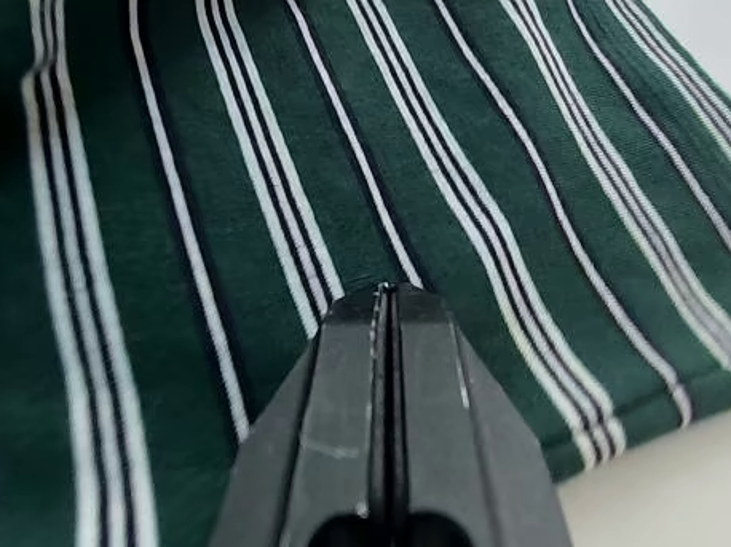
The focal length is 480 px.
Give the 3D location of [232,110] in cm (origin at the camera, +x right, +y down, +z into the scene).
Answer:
(-3.2, -3.9, 11.8)

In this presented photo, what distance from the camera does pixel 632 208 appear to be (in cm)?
11.8

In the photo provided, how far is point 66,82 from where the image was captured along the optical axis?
0.111 meters

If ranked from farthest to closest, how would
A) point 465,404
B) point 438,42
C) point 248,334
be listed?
point 438,42 → point 248,334 → point 465,404

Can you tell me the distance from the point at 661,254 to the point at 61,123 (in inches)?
5.46

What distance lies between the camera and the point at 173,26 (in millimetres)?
120

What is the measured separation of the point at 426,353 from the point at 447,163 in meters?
0.064

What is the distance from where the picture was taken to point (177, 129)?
0.114m

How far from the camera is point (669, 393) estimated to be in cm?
9.7

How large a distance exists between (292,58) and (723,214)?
11.4 centimetres

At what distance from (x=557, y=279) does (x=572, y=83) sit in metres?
0.061

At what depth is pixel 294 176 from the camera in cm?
11.3

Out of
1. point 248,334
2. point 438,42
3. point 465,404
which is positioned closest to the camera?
point 465,404

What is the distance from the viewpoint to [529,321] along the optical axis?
104mm

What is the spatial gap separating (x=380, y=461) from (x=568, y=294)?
6.8cm

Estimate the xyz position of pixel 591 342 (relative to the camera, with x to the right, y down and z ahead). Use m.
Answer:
(0.048, 0.015, 0.102)

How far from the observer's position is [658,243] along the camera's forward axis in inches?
4.47

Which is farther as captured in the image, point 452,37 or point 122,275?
point 452,37

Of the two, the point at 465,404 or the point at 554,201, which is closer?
the point at 465,404

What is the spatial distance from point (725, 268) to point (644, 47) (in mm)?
70

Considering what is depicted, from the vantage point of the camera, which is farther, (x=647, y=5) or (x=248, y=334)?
(x=647, y=5)

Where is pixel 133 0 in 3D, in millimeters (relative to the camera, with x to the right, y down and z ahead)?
(-53, -63, 115)

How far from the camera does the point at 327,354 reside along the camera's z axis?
7.0 centimetres
